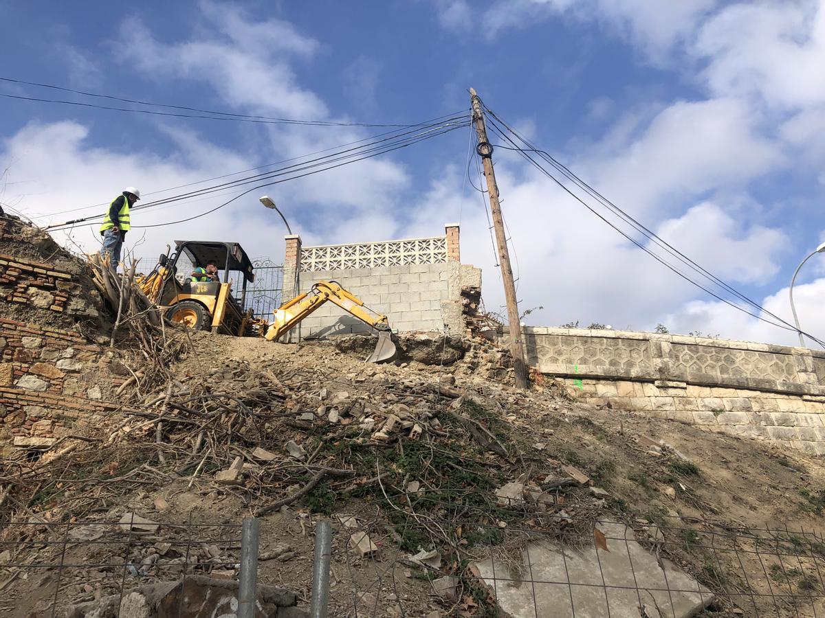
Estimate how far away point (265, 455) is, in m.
6.367
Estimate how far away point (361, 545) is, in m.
5.070
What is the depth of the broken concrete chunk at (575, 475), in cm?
667.2
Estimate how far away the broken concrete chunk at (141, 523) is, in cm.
507.8
